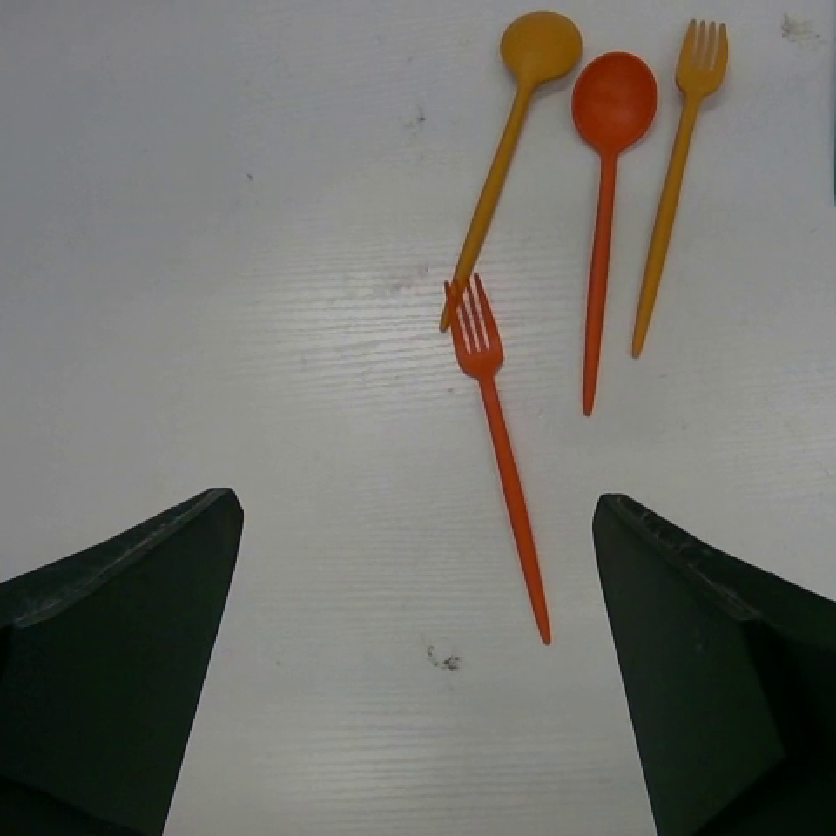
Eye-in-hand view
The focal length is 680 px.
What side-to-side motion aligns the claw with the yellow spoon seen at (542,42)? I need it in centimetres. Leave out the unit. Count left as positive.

-5.5

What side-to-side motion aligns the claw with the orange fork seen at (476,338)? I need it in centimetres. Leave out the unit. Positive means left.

-2.2

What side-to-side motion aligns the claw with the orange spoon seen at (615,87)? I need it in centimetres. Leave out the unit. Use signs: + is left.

-8.9

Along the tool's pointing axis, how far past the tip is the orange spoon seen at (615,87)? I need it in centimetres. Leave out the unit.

25.4

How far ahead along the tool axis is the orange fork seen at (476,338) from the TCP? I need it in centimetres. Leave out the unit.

16.3

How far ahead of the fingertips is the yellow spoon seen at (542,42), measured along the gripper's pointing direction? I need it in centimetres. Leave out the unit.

28.3

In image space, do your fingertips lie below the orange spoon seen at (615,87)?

yes

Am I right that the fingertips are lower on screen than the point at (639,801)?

no

